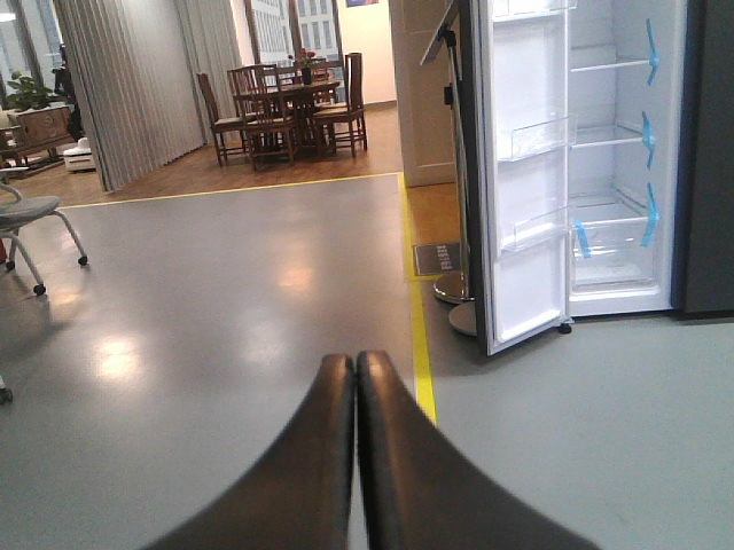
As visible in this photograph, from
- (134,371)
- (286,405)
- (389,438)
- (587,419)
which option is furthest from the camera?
(134,371)

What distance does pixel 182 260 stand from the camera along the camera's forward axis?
11.041 feet

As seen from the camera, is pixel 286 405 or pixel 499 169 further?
pixel 286 405

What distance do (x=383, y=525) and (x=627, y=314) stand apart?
2.206 meters

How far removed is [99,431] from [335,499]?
6.477 ft

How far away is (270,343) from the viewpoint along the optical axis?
220.8 cm

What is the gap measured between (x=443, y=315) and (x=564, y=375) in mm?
583

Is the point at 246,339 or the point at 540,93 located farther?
the point at 246,339

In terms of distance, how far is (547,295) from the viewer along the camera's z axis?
6.170 feet

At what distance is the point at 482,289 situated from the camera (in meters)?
1.735

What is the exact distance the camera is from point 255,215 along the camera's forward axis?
163.32 inches

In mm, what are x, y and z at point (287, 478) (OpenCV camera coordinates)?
(-8, 29, 73)

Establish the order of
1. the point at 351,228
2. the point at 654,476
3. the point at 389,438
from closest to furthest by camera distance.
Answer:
the point at 389,438 → the point at 654,476 → the point at 351,228

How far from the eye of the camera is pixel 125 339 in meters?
2.425

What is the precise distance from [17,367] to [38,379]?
0.697 ft

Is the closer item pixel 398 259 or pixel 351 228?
pixel 398 259

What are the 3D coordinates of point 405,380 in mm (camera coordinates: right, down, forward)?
(167, 417, 1829)

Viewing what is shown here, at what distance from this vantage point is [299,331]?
2262 mm

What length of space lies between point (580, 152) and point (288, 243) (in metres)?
1.743

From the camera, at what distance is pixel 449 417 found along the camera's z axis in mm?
1621

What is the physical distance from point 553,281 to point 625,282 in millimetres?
347

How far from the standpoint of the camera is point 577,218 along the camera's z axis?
2.255 metres

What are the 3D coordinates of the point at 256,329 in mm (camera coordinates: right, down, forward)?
(-399, 321, 2340)
